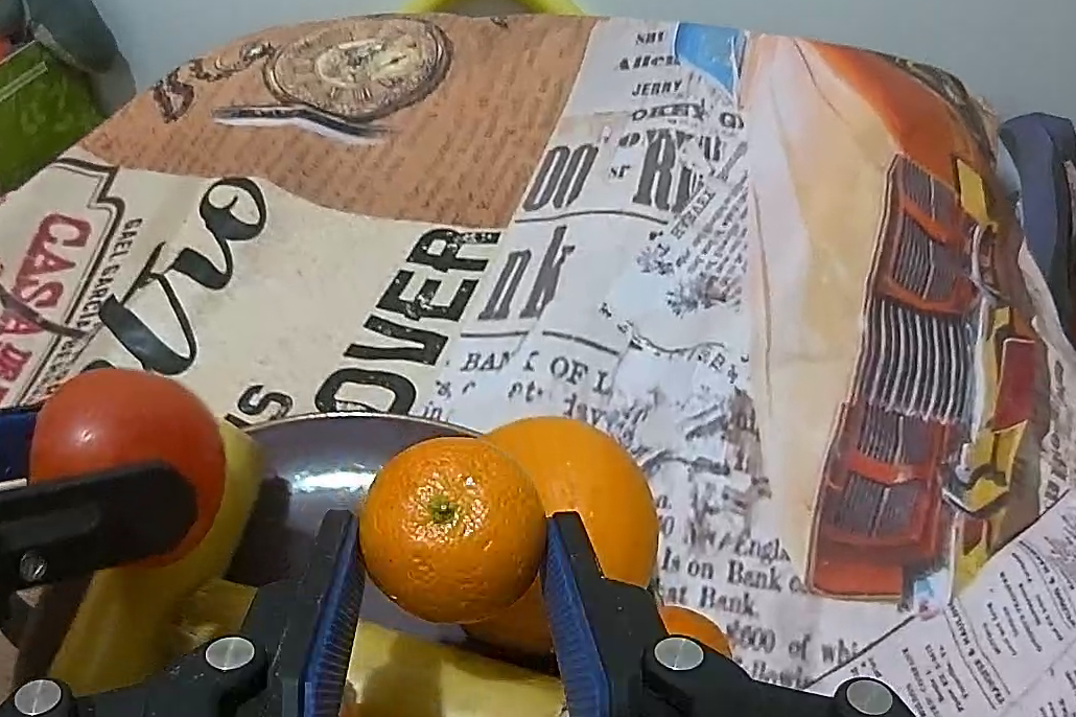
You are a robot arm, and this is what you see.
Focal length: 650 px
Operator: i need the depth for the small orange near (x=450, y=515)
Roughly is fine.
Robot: 10 centimetres, roughly.
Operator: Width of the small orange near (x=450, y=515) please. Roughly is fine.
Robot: That'd be about 3 centimetres.
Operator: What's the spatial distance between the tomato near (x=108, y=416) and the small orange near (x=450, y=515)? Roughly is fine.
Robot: It comes to 8 centimetres.
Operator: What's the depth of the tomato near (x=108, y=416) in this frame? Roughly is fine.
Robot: 12 centimetres or so.
